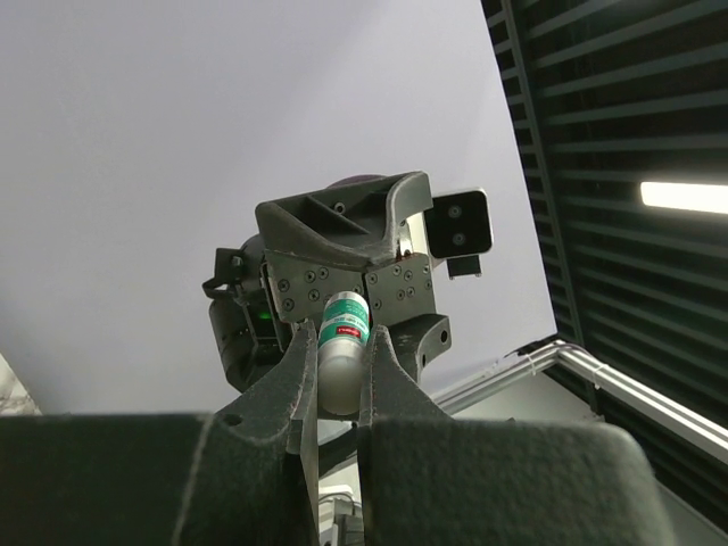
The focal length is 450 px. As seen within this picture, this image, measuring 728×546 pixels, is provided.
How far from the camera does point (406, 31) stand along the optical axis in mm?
721

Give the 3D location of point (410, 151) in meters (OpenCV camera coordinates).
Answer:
(0.073, -0.219, 0.770)

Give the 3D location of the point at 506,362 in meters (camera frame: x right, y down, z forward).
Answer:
(0.292, 0.176, 0.937)

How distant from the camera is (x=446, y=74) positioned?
29.50 inches

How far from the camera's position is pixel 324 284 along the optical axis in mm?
231

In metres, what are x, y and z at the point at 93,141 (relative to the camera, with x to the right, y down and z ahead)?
(-0.423, -0.211, 0.681)

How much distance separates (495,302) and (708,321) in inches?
67.05

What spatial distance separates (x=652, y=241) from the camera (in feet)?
6.72

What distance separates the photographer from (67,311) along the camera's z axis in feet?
2.39

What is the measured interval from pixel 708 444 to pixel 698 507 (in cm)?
250.1

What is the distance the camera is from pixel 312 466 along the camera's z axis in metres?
0.08

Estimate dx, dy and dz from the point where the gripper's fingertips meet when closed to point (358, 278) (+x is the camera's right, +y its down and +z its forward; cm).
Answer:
(0.2, -1.9, 9.4)

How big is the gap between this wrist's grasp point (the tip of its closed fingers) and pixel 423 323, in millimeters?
118

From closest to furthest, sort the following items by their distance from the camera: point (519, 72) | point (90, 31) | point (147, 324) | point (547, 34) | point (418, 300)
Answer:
1. point (418, 300)
2. point (90, 31)
3. point (147, 324)
4. point (547, 34)
5. point (519, 72)

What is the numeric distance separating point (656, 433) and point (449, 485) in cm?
319.2

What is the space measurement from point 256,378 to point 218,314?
67 millimetres

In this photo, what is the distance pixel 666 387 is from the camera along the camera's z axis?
93.71 inches

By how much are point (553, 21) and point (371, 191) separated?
2300 millimetres

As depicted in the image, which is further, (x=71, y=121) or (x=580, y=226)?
(x=580, y=226)

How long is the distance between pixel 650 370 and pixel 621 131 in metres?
1.32

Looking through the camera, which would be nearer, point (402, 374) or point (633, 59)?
point (402, 374)

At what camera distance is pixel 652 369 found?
95.58 inches

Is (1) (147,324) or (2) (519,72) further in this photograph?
(2) (519,72)

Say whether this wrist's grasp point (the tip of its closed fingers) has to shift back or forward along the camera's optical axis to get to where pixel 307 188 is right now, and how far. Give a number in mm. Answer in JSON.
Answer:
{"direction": "forward", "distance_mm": 607}

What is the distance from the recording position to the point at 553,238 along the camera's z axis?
2658 millimetres

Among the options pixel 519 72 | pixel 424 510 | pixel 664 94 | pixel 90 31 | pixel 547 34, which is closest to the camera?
pixel 424 510

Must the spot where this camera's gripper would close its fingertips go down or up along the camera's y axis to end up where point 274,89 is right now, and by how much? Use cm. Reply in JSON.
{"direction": "up", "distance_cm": 32.0}
